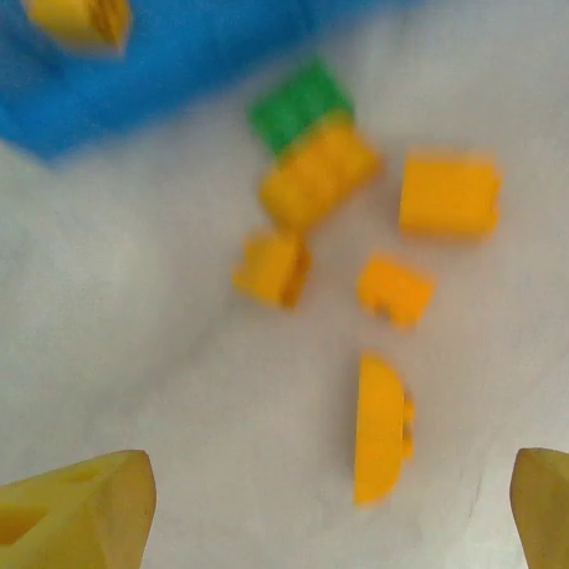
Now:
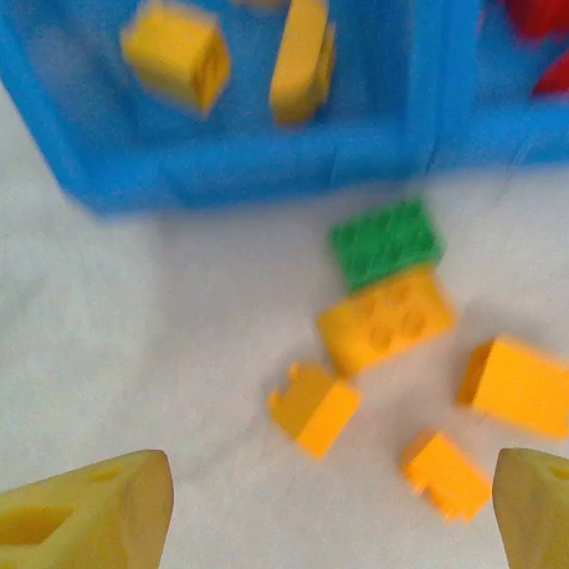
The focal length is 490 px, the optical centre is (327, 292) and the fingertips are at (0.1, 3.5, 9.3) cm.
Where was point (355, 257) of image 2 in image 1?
[275, 130]
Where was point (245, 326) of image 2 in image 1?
[199, 220]
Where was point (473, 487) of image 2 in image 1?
[416, 291]
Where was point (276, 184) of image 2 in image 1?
[183, 85]
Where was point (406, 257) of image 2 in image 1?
[319, 116]
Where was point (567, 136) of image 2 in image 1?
out of view
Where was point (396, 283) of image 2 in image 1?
[316, 142]
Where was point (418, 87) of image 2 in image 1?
out of view
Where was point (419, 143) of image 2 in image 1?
[283, 2]
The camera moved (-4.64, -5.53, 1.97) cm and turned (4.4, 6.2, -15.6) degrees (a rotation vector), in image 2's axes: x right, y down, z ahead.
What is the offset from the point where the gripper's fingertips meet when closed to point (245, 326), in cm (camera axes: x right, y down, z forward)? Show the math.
Same point in image 1: (199, 220)
Lens distortion: small
With the camera's turn undone = (199, 220) rotated by (-4.4, -6.2, 15.6) degrees = (163, 216)
Parallax in y = 216 - 326 = -110 px
Pixels from centre = 216 - 292 = -76 px
Depth = (focal length * move down - pixels from centre * move ahead) / parallax = (490 * (-5.53) - (-76) * 1.97) / (-110) = (-2709.7 - (-149.72)) / (-110) = -2559.98 / (-110) = 23.3 cm
Right of the camera = (x - centre x) * depth / focal length = (245 - 327) * 23.3 / 490 = -3.9 cm
Down from the camera = (y - centre y) * depth / focal length = (326 - 292) * 23.3 / 490 = 1.6 cm
From the fingertips = (right, down, depth) - fingertips = (-3.9, 1.6, 23.3) - (0.1, 3.5, 9.3) = (-4.0, -1.9, 14.0) cm
Between the fingers? no
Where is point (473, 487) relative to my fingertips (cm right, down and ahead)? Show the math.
Same point in image 1: (416, 291)
Lens distortion: small
With the camera's turn undone = (416, 291) rotated by (-4.4, -6.2, 15.6) degrees = (355, 345)
Parallax in y = 345 - 487 = -142 px
Pixels from centre = 345 - 292 = 53 px
Depth = (focal length * move down - pixels from centre * move ahead) / parallax = (490 * (-5.53) - 53 * 1.97) / (-142) = (-2709.7 - 104.41) / (-142) = -2814.11 / (-142) = 19.8 cm
Right of the camera ~ 6.0 cm
Down from the camera ~ 8.0 cm
From the fingertips = (right, down, depth) - fingertips = (6.0, 8.0, 19.8) - (0.1, 3.5, 9.3) = (5.9, 4.5, 10.5) cm
Between the fingers? no
